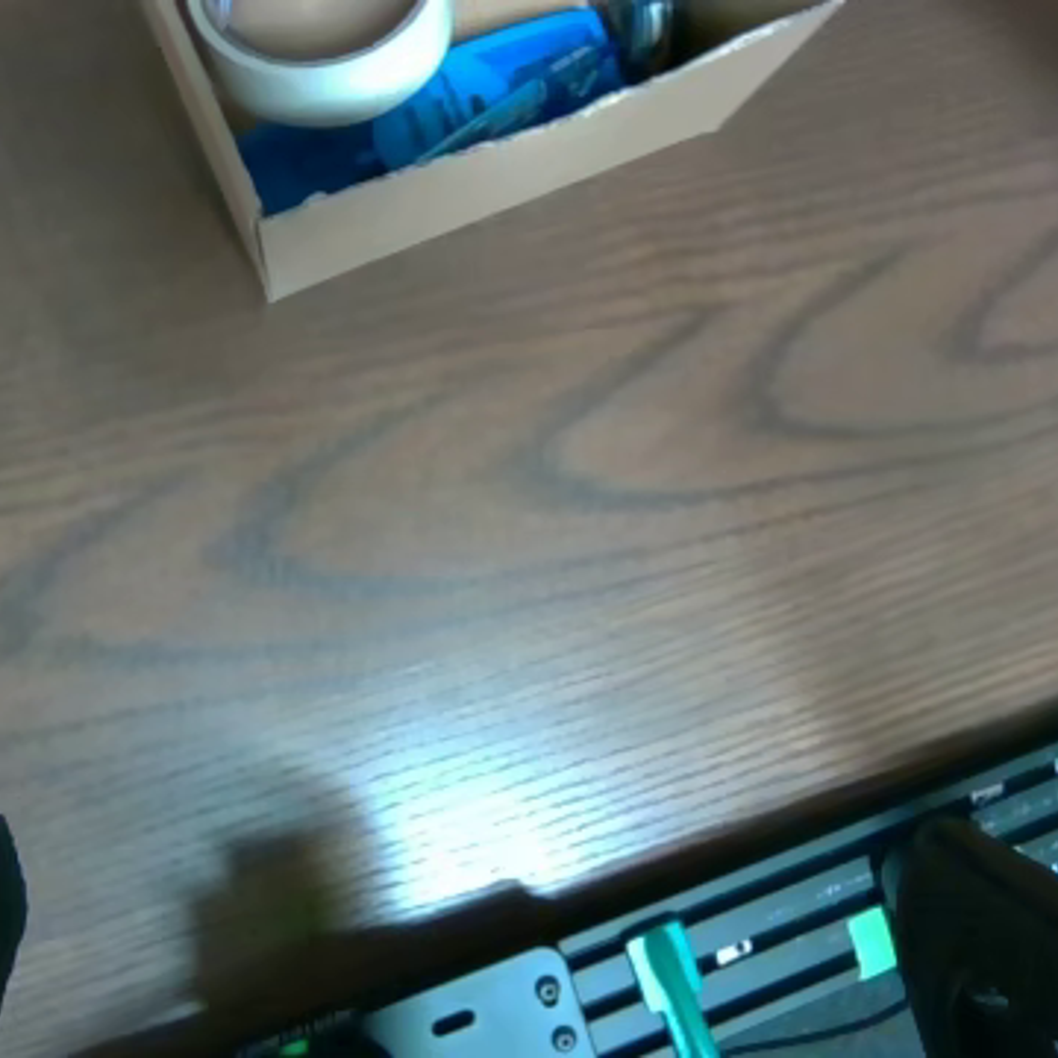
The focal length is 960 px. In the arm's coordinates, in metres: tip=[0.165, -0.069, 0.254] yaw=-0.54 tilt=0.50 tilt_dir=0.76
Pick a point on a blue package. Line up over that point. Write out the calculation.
Blue package: pixel (533, 72)
Spot straight below the gripper: (344, 642)
Gap right in the picture ≈ 0.064 m
Gap up in the picture ≈ 0.207 m
Picture right, in the arm's axes = (cos(yaw), sin(yaw)) = (cos(-0.54), sin(-0.54)) = (0.858, -0.514)
Picture up, in the arm's axes = (-sin(yaw), cos(yaw)) = (0.514, 0.858)
Move = gap right * picture right + gap up * picture up = 0.064 * (0.858, -0.514) + 0.207 * (0.514, 0.858) = (0.161, 0.145) m
Target = tip + move = (0.165, -0.069) + (0.161, 0.145) = (0.326, 0.076) m
Length of the move = sqrt(0.161^2 + 0.145^2) = 0.217 m
Lined up before the move (within 0.02 m)? 0.217 >= 0.02, so no
